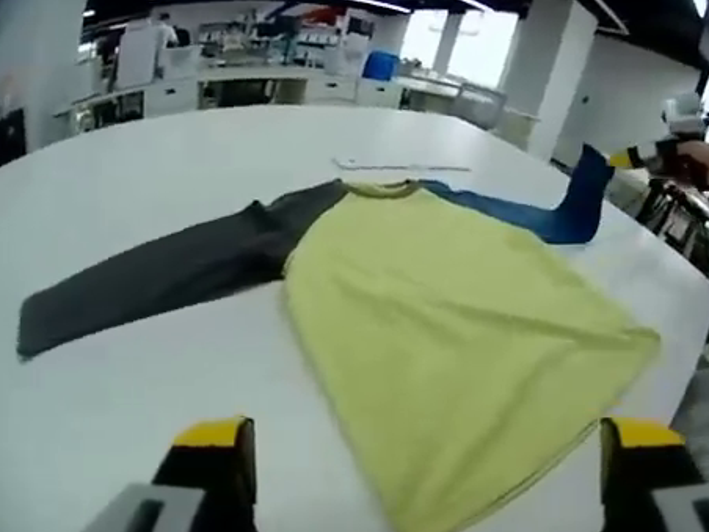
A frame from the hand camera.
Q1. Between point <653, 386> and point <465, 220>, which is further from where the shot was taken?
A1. Point <465, 220>.

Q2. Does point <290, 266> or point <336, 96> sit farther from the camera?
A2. Point <336, 96>.

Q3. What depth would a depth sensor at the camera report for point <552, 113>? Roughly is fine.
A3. About 3.7 meters.

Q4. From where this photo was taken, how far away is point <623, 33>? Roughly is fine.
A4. About 2.8 meters.

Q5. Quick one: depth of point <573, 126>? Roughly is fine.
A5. About 4.2 meters.

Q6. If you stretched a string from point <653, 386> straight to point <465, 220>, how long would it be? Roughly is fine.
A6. About 0.3 meters.

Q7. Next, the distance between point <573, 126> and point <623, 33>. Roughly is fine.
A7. About 2.0 meters.

